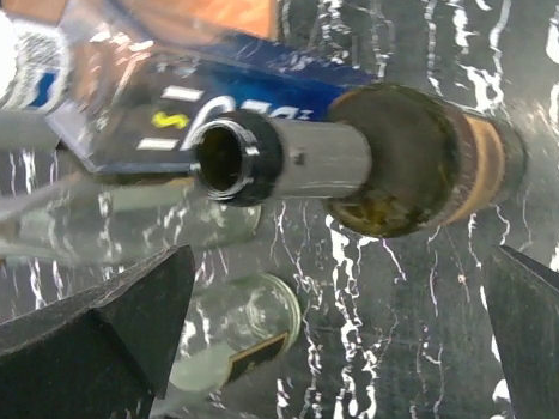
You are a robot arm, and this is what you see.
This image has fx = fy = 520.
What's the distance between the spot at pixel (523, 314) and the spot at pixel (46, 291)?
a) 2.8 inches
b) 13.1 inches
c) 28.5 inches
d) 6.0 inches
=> c) 28.5 inches
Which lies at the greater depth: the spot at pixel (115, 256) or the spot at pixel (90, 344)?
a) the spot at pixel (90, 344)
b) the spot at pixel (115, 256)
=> b) the spot at pixel (115, 256)
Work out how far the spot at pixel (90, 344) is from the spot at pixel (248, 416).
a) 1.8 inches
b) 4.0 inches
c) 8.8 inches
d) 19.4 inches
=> d) 19.4 inches
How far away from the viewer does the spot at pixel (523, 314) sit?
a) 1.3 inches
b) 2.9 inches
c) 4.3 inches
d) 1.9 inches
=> c) 4.3 inches
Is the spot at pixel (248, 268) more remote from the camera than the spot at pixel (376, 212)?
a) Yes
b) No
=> a) Yes
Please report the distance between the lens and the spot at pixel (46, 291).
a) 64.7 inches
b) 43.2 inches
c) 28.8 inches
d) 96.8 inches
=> c) 28.8 inches
